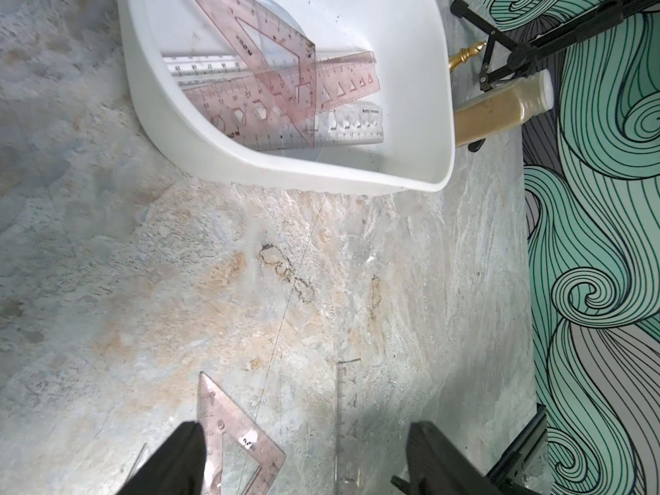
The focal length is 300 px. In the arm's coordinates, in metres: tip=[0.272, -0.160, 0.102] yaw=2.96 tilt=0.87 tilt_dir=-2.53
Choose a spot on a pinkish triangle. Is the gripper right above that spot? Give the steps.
Pinkish triangle: pixel (209, 412)
Where the gripper would land: (198, 379)
Gap right in the image ~ 0.008 m
Gap up in the image ~ -0.019 m
Image right, in the arm's axes = (cos(yaw), sin(yaw)) = (cos(2.96), sin(2.96)) = (-0.984, 0.181)
Image up, in the arm's axes = (-sin(yaw), cos(yaw)) = (-0.181, -0.984)
Move = gap right * image right + gap up * image up = 0.008 * (-0.984, 0.181) + (-0.019) * (-0.181, -0.984) = (-0.004, 0.020) m
Target = tip + move = (0.272, -0.160) + (-0.004, 0.020) = (0.268, -0.140) m
Length of the move = sqrt((-0.004)**2 + 0.020**2) = 0.02040 m
Lined up (within 0.02 m)? 0.02040 >= 0.02, so no
